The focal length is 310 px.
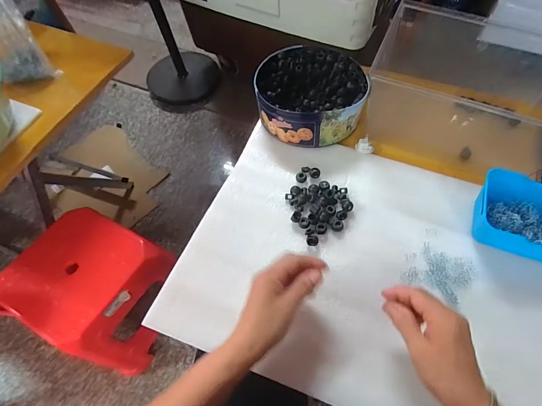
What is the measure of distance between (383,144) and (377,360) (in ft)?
1.186

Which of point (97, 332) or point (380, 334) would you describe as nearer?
point (380, 334)

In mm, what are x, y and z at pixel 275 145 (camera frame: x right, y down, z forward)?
(10, -102, 541)

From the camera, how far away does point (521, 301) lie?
1.228 ft

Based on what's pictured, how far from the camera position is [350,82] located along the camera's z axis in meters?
0.522

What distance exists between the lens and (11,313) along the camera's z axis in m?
0.670

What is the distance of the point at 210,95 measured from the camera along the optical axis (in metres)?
1.312

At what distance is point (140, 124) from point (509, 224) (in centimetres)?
131.9

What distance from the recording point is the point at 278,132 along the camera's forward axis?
1.757 ft

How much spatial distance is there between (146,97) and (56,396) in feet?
3.653

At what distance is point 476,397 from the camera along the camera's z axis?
25.6 centimetres

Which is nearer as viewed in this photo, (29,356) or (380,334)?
(380,334)

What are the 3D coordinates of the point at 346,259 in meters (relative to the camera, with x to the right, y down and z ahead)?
(0.112, 0.082, 0.434)

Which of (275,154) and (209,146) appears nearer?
(275,154)

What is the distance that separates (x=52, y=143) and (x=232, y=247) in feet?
3.860

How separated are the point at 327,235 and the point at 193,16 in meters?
1.096

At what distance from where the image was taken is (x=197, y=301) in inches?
16.76

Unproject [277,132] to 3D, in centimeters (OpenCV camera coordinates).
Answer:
(1.3, -12.3, 53.8)

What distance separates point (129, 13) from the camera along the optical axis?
1.793 m

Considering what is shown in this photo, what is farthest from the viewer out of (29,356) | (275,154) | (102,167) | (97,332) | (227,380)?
(102,167)

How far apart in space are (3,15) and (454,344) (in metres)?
0.896

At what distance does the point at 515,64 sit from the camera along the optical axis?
1.231 meters

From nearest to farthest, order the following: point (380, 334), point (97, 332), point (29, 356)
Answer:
1. point (380, 334)
2. point (97, 332)
3. point (29, 356)
